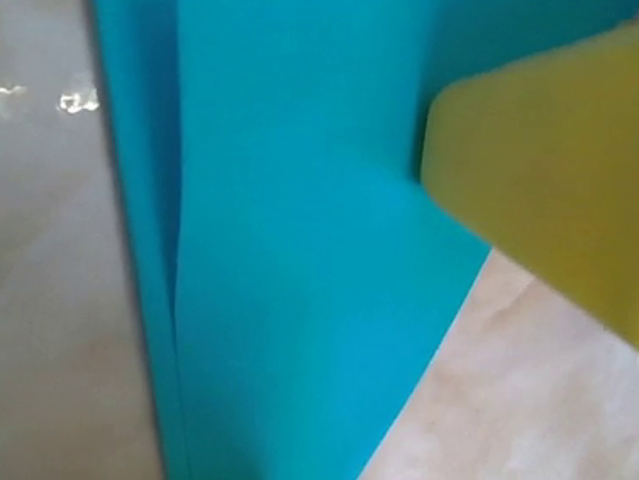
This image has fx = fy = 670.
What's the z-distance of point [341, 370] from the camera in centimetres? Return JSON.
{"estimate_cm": 9.5}

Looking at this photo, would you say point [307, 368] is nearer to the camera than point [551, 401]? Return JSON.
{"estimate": true}

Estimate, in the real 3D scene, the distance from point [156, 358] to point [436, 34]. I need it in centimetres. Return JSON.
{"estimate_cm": 5.7}

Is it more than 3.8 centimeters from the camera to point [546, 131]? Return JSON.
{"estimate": true}

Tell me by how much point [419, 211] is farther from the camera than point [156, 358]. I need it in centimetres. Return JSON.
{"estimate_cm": 2.2}

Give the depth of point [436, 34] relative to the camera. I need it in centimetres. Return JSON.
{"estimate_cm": 9.5}

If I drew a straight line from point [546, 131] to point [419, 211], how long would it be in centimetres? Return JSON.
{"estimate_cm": 2.8}

